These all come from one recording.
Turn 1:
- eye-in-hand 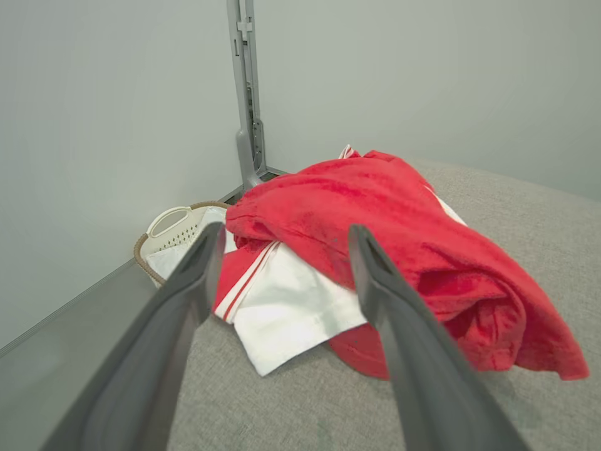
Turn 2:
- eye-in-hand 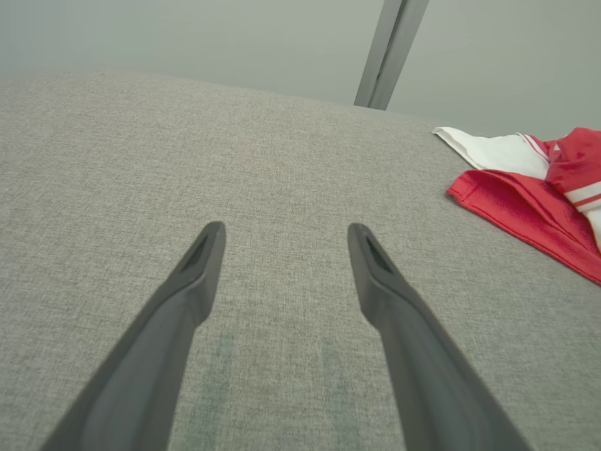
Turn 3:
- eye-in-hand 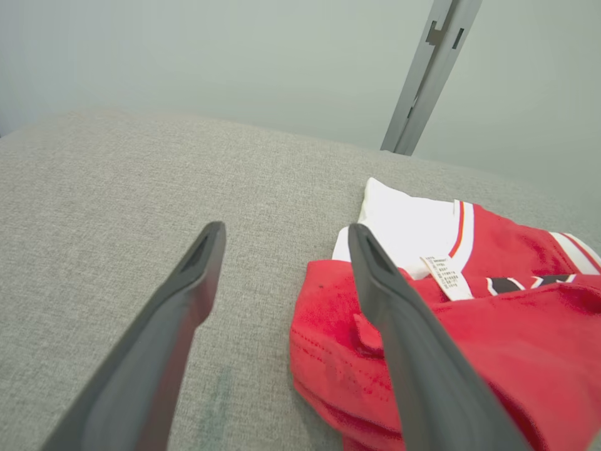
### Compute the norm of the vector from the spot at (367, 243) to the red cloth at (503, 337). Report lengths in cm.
~12.3 centimetres

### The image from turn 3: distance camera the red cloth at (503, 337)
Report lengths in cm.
I'd estimate 16.7 centimetres.

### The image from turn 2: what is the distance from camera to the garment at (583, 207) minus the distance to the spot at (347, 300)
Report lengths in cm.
My estimate is 6.4 centimetres.

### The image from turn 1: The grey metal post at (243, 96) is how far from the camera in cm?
I'd estimate 77.2 centimetres.

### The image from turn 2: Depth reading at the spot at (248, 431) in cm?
Around 12.0 centimetres.

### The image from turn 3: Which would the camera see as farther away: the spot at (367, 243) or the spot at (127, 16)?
Probably the spot at (127, 16).

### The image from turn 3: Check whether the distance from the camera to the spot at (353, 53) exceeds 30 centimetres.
yes

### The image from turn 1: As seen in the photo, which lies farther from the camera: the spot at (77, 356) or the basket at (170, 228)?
The basket at (170, 228), it's more distant.

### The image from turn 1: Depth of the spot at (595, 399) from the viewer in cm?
Approximately 18.5 centimetres.

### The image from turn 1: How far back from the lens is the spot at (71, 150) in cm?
About 47.2 centimetres from the camera.

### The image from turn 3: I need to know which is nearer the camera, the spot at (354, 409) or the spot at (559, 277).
The spot at (354, 409) is closer to the camera.

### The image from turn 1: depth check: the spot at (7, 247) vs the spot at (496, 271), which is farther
That would be the spot at (7, 247).

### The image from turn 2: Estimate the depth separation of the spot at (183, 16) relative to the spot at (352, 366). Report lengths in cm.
38.0 centimetres farther.

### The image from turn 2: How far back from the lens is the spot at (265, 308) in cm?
The camera is 15.3 centimetres from the spot at (265, 308).

